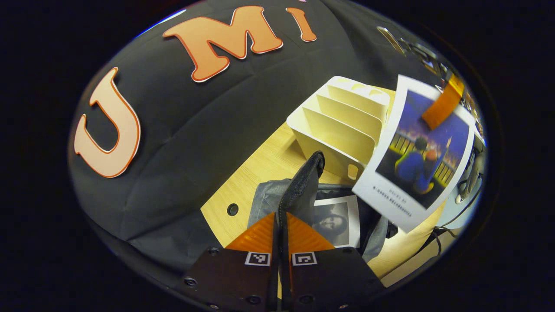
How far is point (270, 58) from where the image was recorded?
1.240 ft

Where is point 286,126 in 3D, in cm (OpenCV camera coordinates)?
(5.0, -17.6, 63.4)

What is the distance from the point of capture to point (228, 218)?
472 mm

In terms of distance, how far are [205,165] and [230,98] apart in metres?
0.273

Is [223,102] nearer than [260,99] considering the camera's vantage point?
Yes

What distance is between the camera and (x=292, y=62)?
45.6 centimetres

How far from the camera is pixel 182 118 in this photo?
298 millimetres

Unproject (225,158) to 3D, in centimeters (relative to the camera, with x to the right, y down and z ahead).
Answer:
(-19.4, -0.4, 50.7)

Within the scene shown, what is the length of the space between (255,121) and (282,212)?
449 mm

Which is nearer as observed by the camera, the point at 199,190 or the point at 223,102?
the point at 223,102

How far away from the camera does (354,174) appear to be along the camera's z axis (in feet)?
1.143

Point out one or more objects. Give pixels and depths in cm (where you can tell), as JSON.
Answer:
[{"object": "black-and-white portrait cover", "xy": [337, 219]}, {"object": "white bookshelf", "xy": [342, 125], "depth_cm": 32.5}, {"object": "grey schoolbag", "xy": [265, 199], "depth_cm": 42.3}]

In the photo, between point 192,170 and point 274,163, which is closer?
point 192,170

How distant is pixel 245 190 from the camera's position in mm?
523

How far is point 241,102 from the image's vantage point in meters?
0.415

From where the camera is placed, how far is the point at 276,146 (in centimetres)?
59.1

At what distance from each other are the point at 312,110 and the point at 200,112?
1.051 ft

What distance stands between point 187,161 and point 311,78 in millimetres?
716
